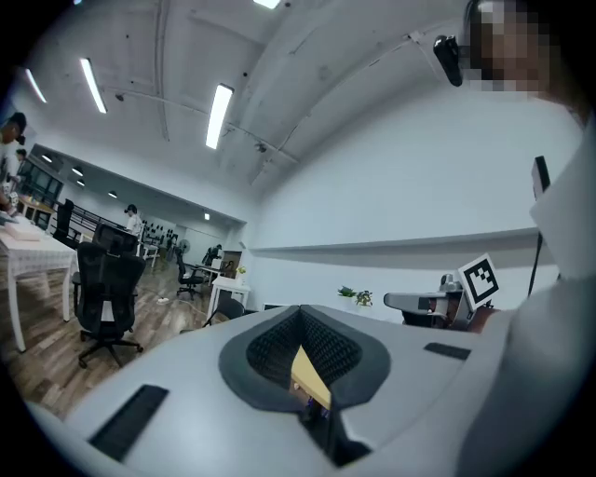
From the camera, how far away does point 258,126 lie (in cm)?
189.8

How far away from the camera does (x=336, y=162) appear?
153.1 cm

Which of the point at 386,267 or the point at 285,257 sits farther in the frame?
the point at 285,257

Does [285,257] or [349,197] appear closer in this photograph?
[349,197]

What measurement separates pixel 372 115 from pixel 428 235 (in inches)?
62.32

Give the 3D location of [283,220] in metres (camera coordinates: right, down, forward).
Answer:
(-0.231, -0.277, 2.129)

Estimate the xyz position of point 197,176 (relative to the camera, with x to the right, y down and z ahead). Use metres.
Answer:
(-2.302, -1.417, 2.666)

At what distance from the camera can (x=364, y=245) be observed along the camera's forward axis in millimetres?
1033

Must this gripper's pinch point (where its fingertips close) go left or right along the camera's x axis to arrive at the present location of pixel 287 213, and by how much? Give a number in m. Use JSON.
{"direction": "left", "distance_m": 0.180}

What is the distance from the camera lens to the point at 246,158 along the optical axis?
104.58 inches

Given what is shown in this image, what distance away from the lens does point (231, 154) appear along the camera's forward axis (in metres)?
2.541

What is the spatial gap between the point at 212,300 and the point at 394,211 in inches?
98.85

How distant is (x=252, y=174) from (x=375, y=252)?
126.04 inches

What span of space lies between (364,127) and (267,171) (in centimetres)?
213.0

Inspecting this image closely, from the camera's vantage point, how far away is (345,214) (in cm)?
119.4

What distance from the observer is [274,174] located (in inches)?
115.18

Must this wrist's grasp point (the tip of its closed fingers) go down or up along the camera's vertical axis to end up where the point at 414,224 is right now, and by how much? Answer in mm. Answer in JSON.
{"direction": "up", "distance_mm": 134}

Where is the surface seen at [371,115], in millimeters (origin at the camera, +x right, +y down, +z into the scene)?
(876, -1496, 1265)

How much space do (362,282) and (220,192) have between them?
3.367m

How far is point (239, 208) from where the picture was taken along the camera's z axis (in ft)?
10.640

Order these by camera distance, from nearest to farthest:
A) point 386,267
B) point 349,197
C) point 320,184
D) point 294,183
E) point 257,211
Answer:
point 386,267 < point 349,197 < point 320,184 < point 294,183 < point 257,211

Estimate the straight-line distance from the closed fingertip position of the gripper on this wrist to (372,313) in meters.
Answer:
1.044

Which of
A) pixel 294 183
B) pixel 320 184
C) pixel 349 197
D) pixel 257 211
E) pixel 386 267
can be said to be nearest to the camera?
pixel 386 267

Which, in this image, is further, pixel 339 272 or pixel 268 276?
pixel 268 276

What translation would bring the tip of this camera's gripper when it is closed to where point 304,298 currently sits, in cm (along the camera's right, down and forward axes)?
(5.1, 60.7, 136.0)

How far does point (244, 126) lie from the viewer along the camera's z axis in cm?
190.0

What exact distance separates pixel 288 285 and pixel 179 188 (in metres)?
3.046
